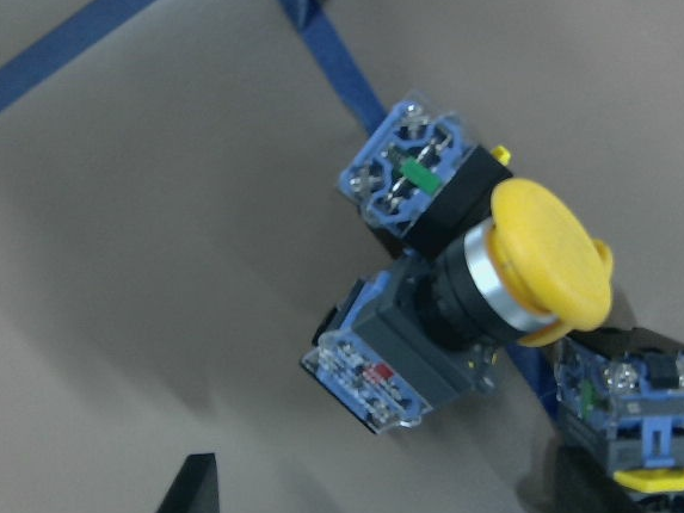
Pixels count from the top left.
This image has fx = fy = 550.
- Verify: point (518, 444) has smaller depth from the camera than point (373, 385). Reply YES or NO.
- NO
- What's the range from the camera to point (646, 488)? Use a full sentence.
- Along the camera's viewing axis, point (646, 488) is 15 cm out.
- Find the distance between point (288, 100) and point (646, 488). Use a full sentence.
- Measured point to point, point (288, 100) and point (646, 488) are 15 cm apart.
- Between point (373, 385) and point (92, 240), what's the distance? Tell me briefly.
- Straight-line distance, point (373, 385) to point (92, 240): 10 cm.
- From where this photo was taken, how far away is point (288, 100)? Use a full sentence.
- The z-distance from the camera to point (288, 100) is 17 cm.
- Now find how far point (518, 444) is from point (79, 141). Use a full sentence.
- Measured point to point, point (79, 141) and point (518, 444) are 18 cm apart.
